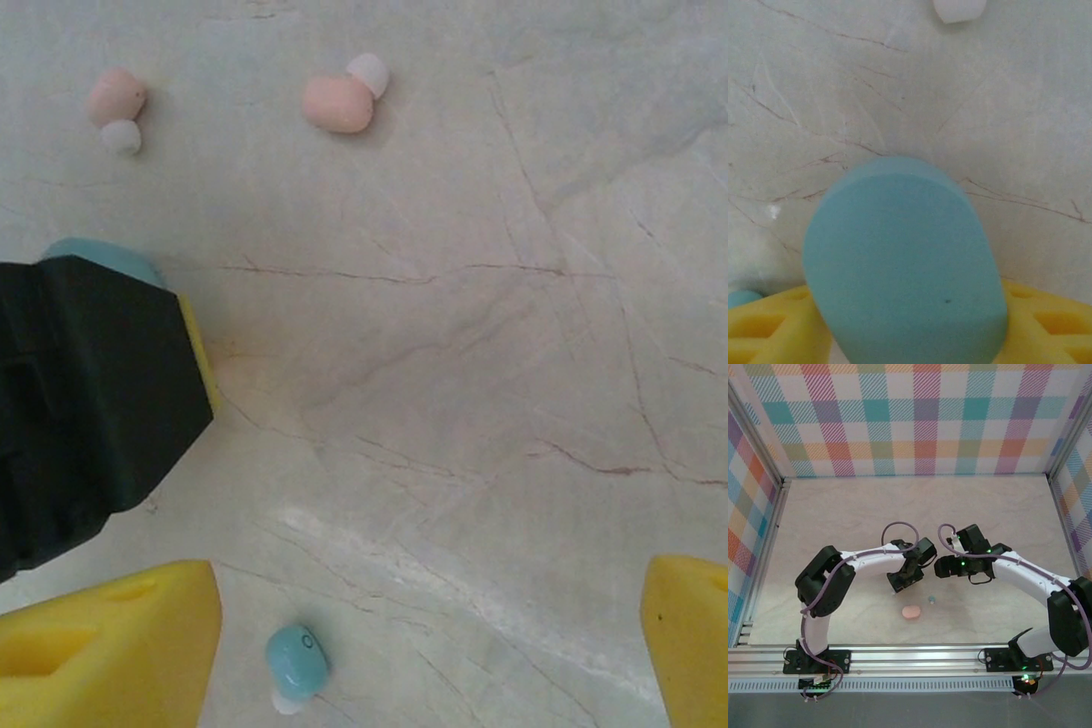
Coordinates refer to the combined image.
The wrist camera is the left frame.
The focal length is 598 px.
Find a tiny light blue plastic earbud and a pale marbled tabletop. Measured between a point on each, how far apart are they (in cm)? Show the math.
Tiny light blue plastic earbud: pixel (297, 661), depth ≈ 17.9 cm
Pale marbled tabletop: pixel (623, 303), depth ≈ 15.1 cm
Offset across the image ≈ 13.7 cm
Depth offset = 17.9 − 15.1 = 2.8 cm
Distance = √(offset across the image² + depth offset²) = √(13.7² + 2.8²) = 14.0 cm
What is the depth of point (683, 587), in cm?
7.9
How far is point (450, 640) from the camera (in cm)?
17.1
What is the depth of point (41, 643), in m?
0.07
